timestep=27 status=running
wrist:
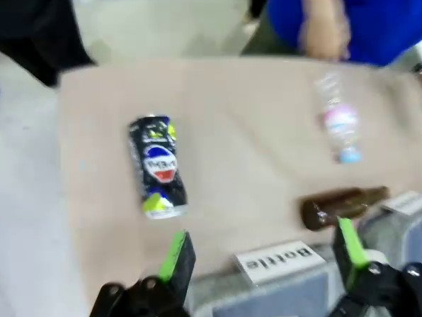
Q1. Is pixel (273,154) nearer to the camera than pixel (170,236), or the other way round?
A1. pixel (170,236)

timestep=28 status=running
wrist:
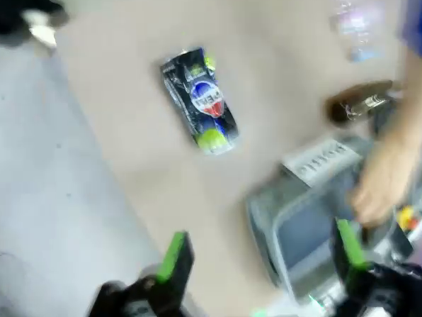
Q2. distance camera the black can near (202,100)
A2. roughly 0.295m

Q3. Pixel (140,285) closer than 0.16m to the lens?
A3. yes

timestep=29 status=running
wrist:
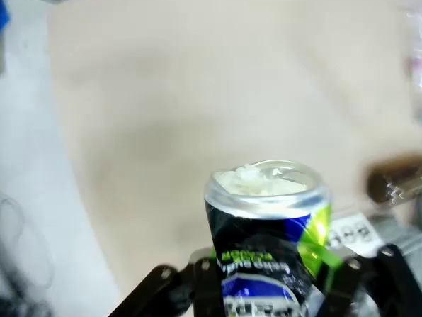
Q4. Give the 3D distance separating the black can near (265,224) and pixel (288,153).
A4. roughly 0.190m

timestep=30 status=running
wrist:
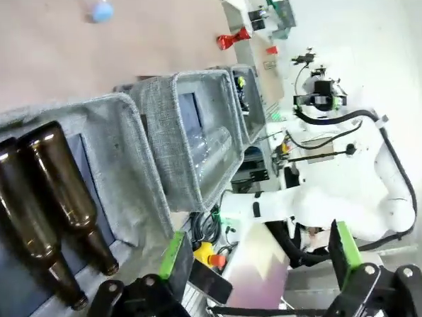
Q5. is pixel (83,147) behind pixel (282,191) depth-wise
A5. no

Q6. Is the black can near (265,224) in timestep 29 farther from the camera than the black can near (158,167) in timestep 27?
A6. no

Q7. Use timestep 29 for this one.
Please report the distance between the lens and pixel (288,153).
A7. roughly 0.277m

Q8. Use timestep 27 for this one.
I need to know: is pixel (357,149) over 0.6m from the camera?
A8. no

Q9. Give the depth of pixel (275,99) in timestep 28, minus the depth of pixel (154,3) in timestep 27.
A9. -1.016m

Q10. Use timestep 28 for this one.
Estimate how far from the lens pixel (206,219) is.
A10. roughly 0.381m

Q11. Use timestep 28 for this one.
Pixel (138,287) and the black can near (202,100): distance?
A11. roughly 0.236m

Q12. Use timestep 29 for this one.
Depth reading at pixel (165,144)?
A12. roughly 0.262m

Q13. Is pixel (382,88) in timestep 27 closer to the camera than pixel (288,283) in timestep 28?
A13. no

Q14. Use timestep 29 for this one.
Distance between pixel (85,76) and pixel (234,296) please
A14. roughly 0.244m

